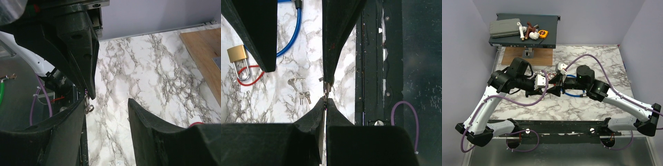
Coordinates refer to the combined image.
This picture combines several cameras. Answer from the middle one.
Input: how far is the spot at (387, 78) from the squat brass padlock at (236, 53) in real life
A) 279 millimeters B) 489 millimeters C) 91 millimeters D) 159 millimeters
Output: B) 489 millimeters
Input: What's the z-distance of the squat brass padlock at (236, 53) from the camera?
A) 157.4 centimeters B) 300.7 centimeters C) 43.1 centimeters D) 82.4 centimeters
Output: C) 43.1 centimeters
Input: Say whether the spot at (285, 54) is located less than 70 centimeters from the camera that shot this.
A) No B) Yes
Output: B) Yes
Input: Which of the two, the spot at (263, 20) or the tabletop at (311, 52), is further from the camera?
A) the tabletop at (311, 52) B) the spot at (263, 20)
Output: A) the tabletop at (311, 52)
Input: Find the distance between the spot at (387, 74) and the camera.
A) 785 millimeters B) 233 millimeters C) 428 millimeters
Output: C) 428 millimeters
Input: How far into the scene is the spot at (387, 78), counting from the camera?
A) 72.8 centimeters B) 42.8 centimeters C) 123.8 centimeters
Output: B) 42.8 centimeters
